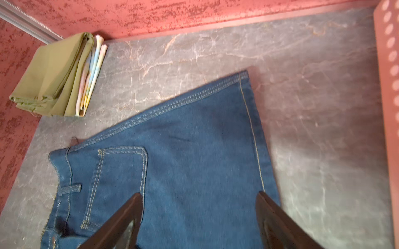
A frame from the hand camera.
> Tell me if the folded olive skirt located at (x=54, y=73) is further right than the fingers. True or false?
false
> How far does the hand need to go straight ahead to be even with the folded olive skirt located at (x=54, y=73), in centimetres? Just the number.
29.0
